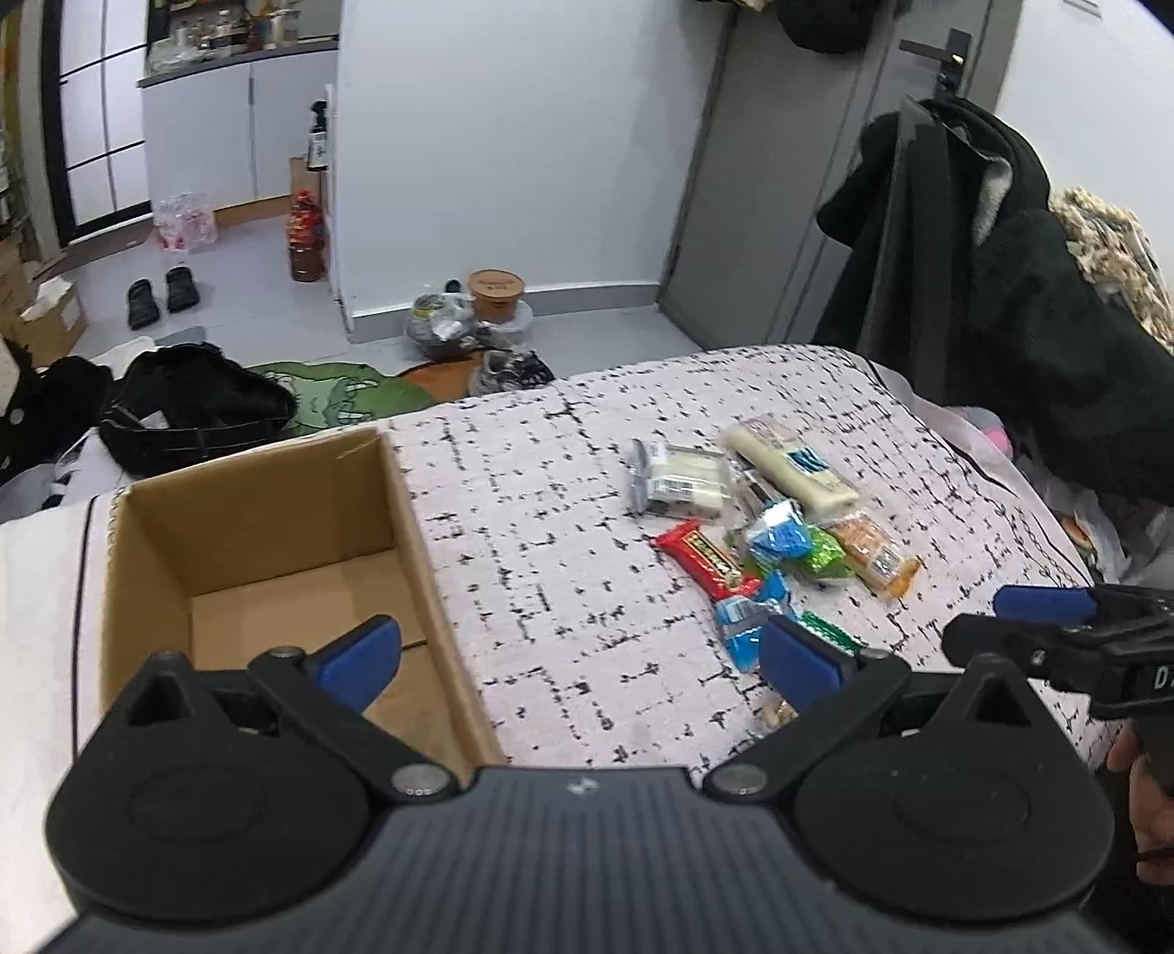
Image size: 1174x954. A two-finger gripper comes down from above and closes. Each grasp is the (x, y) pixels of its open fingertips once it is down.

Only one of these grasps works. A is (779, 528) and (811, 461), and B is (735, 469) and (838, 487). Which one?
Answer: B

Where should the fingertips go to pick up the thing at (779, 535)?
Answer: [[753, 514], [855, 525]]

